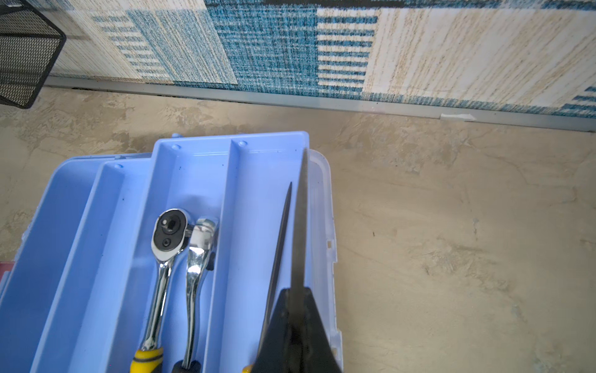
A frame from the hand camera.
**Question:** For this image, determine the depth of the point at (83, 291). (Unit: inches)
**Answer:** about 7.2 in

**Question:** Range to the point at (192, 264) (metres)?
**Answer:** about 0.136 m

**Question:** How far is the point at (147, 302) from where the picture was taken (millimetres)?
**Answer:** about 143 mm

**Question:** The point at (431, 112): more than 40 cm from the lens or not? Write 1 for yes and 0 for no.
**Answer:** 0

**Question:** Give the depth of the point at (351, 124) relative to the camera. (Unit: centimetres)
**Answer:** about 30.1 cm

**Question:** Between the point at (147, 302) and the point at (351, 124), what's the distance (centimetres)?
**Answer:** about 28.6 cm

